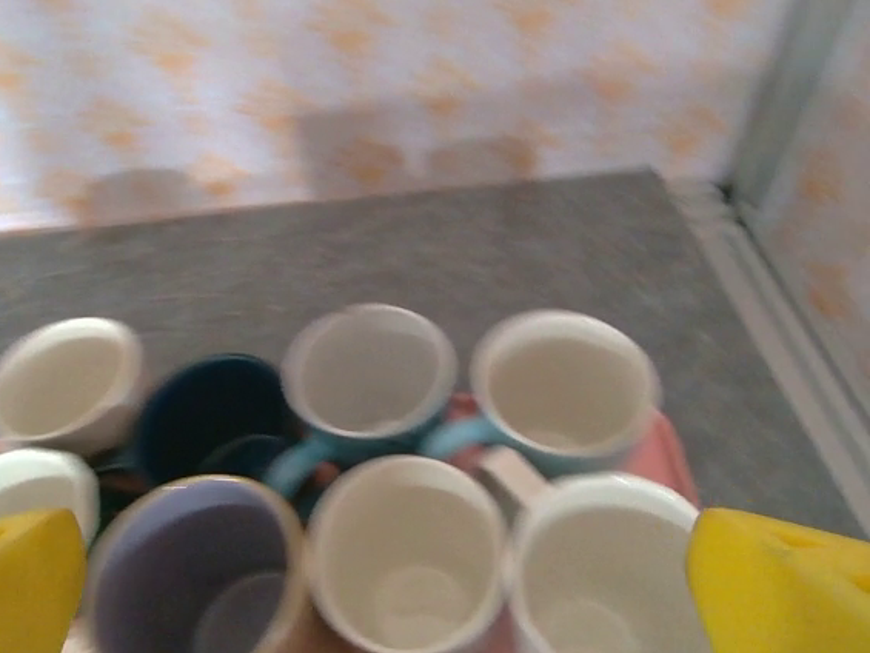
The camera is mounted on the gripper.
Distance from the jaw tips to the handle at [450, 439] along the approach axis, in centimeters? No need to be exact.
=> 16
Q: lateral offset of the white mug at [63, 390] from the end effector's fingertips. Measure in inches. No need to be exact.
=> 7 to the left
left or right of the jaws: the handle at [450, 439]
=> right
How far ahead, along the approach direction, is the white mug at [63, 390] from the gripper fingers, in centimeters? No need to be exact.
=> 21
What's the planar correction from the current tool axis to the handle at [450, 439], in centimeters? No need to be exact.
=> 3 to the right and 11 down
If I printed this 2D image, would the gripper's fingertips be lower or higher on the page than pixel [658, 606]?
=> higher
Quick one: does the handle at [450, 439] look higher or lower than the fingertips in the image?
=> higher
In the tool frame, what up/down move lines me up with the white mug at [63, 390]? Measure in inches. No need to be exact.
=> 4 down
